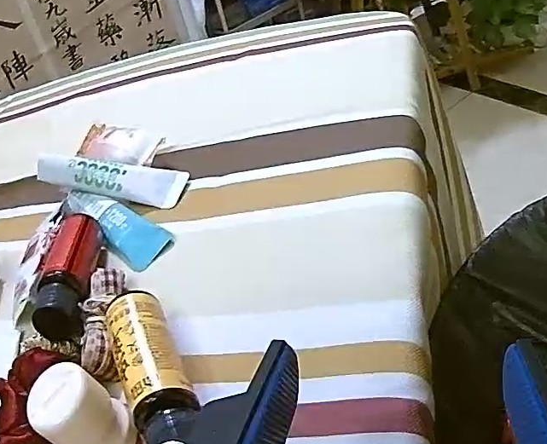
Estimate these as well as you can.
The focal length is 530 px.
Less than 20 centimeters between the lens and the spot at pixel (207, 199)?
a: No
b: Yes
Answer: a
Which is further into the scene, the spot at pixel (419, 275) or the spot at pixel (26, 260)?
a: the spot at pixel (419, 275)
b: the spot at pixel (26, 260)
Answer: b
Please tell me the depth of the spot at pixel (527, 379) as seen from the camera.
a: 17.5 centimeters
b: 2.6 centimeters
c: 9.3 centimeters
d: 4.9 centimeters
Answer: c
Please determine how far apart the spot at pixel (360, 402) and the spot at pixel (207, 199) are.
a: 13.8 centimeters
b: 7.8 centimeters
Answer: a
